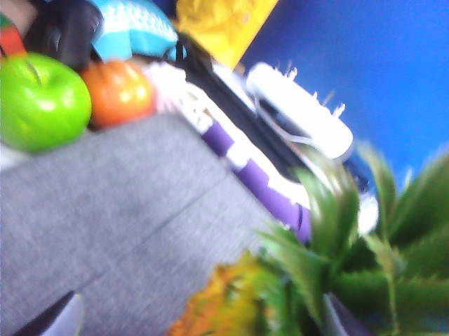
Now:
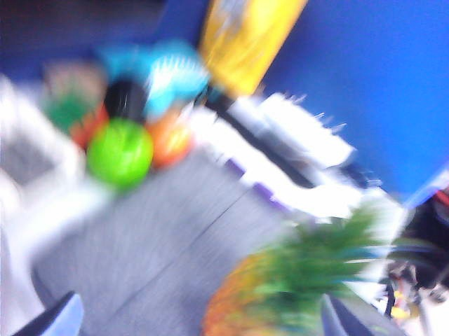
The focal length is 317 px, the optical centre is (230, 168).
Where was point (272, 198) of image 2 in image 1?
[258, 189]
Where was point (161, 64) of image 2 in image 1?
[119, 6]
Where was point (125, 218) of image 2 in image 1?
[27, 197]
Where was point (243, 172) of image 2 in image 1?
[222, 151]
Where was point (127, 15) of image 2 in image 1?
out of view
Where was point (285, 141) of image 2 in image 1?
[274, 122]
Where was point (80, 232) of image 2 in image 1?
out of view
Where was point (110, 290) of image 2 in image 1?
out of view
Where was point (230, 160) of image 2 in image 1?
[204, 133]
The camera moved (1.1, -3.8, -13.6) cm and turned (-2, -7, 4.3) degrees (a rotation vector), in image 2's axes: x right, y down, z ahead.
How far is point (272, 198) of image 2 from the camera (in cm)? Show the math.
Match in image 1: (258, 189)
Lens distortion: small
Corrected for the turn = (258, 189) rotated by (2, 7, -4.3) degrees = (299, 175)
Shift in x = 299 − 272 = 27 px
Pixels from centre = 299 − 230 = 69 px
Depth = (focal length × move right − pixels from centre × move ahead) ÷ shift = (317 × 1.1 − 69 × (-13.6)) ÷ 27 = (348.7 − (-938.4)) ÷ 27 = 1287.1 ÷ 27 = 47.7 cm
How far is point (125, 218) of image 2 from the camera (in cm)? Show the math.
Match in image 1: (27, 197)
Lens distortion: small
Corrected for the turn = (27, 197) rotated by (2, 7, -4.3) degrees = (80, 197)
Shift in x = 80 − 125 = -45 px
Pixels from centre = 80 − 230 = -150 px
Depth = (focal length × move right − pixels from centre × move ahead) ÷ shift = (317 × 1.1 − (-150) × (-13.6)) ÷ (-45) = (348.7 − 2040) ÷ (-45) = -1691.3 ÷ (-45) = 37.6 cm
